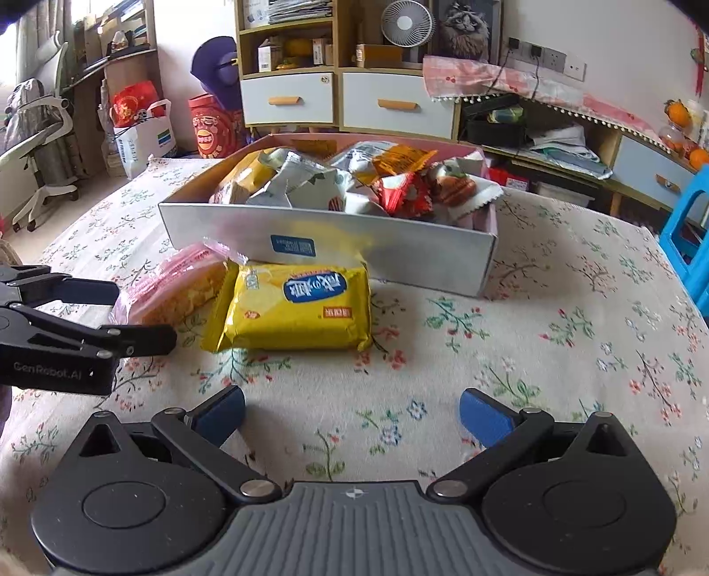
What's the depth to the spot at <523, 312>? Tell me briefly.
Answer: I'd estimate 19.4 centimeters.
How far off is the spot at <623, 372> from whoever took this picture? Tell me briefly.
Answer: The depth is 15.6 centimeters.
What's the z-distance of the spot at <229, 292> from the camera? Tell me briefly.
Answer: About 17.8 centimeters from the camera.
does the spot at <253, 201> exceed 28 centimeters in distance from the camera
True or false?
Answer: false
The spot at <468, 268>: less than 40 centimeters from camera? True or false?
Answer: true
